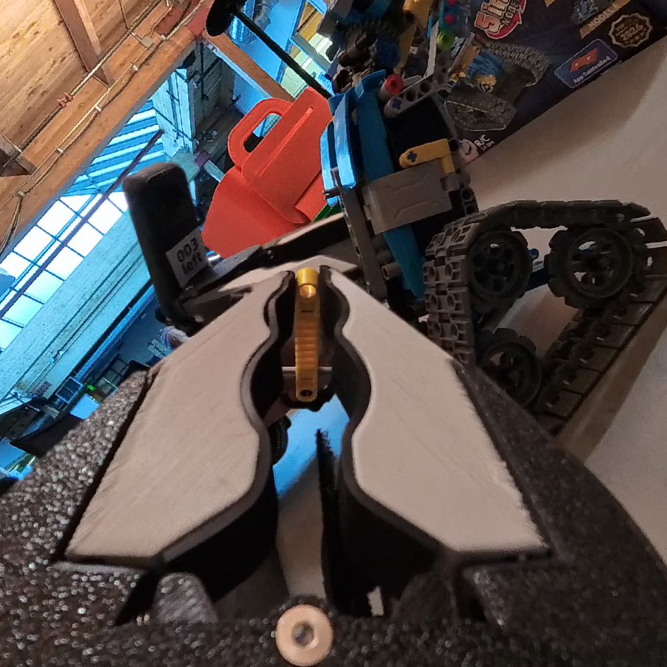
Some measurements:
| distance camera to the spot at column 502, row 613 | 0.059 meters |
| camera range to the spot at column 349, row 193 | 0.197 meters |
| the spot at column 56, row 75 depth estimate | 4.580 meters |
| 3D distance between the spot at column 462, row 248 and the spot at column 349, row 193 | 0.052 meters |
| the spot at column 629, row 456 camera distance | 0.171 meters |
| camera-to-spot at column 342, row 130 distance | 0.197 meters |
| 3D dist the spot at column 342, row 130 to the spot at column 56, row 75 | 5.707 meters |
